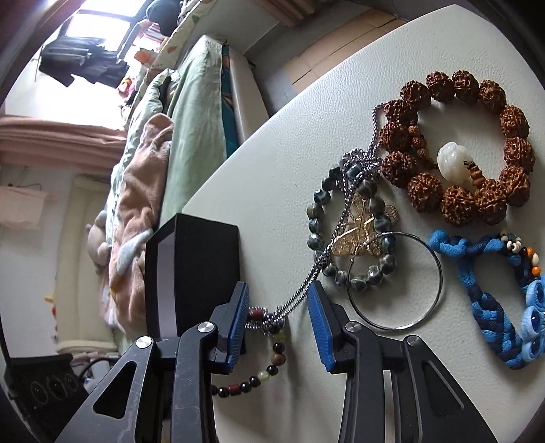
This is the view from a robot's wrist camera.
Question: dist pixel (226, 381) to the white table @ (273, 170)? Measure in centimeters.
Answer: About 20.8 centimeters.

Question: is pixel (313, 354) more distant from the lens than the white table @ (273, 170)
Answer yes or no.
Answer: No.

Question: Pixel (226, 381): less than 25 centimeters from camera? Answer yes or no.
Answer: Yes.

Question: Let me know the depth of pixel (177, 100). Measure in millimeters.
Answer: About 580 millimeters.

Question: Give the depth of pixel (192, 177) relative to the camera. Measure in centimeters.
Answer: About 34.7 centimeters.

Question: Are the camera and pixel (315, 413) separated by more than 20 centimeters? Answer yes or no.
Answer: No.

